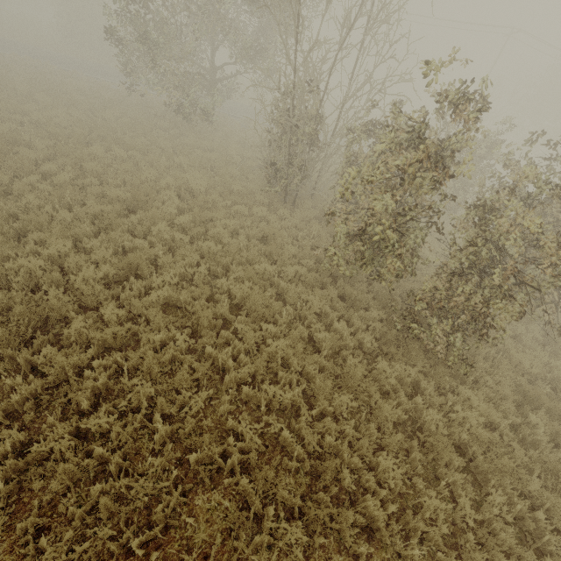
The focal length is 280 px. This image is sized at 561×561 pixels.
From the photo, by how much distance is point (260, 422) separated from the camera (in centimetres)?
447

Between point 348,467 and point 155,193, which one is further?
point 155,193

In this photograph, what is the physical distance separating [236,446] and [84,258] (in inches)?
209

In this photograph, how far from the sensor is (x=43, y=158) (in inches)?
399

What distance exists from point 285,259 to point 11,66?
24732 mm

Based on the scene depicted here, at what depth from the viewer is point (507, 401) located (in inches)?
241

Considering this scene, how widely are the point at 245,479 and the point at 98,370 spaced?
2946 mm

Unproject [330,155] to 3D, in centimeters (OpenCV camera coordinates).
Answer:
(204, -515, 1157)

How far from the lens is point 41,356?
4660 millimetres

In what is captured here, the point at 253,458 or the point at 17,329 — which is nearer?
the point at 253,458

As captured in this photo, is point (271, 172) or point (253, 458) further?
point (271, 172)

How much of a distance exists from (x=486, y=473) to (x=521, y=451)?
87 cm

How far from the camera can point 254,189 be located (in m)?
12.0

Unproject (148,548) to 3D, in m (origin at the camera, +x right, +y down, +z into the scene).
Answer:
(-1.62, 3.30, 3.45)

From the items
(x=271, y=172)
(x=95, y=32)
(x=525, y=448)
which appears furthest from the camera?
(x=95, y=32)

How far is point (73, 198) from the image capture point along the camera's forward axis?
27.5 ft

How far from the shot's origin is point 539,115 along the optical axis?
106 ft

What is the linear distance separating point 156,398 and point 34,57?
33175 millimetres

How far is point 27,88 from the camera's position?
15.8 meters

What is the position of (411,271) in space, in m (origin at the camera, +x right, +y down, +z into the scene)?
(3.01, -0.21, 6.44)

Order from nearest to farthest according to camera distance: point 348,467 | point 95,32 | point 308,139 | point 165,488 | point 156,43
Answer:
point 165,488, point 348,467, point 308,139, point 156,43, point 95,32

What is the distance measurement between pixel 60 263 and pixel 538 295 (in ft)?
38.5

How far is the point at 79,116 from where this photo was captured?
1423 cm
